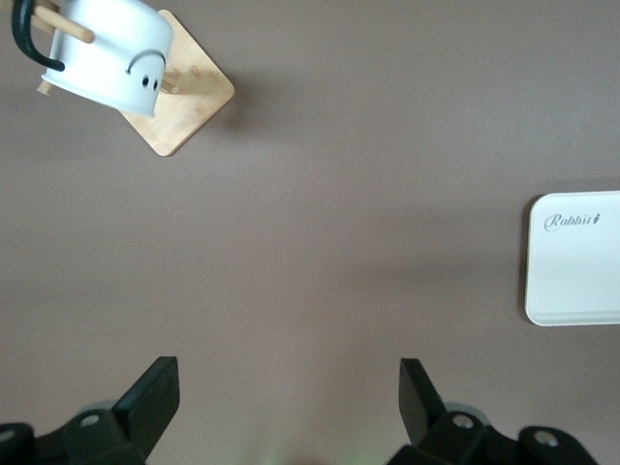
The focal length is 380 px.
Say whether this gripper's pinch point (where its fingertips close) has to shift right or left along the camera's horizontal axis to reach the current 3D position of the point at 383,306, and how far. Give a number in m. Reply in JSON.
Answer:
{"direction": "right", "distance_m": 0.128}

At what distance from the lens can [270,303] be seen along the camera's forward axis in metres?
0.635

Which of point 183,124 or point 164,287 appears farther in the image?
point 164,287

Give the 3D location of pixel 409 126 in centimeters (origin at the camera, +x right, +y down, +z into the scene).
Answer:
(15.0, -17.2, 58.4)

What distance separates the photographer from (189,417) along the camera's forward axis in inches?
26.48

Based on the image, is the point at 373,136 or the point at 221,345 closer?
the point at 373,136

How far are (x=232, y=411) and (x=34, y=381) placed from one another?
35.9cm

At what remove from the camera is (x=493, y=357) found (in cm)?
64.2

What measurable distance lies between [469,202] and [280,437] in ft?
1.722

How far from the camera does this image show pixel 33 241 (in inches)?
24.69

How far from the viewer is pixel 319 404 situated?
663 millimetres

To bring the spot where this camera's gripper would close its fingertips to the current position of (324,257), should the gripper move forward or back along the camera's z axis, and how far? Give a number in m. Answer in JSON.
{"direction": "forward", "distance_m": 0.456}

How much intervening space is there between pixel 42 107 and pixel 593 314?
0.960m

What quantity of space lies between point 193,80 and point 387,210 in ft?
1.189

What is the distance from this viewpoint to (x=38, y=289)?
640mm

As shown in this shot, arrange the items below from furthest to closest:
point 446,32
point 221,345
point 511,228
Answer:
point 221,345 → point 511,228 → point 446,32

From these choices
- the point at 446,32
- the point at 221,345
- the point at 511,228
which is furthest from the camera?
the point at 221,345

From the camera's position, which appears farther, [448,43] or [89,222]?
[89,222]

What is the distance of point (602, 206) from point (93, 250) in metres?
0.834

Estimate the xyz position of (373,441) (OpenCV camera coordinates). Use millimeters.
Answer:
(109, 369, 672)

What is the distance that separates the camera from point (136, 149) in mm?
599

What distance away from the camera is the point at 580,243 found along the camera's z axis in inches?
23.72

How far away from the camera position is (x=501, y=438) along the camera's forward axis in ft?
0.349

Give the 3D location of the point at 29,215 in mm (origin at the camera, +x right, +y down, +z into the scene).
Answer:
(-473, -35, 620)

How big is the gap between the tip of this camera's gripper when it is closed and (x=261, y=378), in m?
0.534

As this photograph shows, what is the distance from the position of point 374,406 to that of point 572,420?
349 mm

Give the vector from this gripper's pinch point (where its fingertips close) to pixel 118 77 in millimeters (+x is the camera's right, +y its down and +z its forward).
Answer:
(-154, -197, 151)
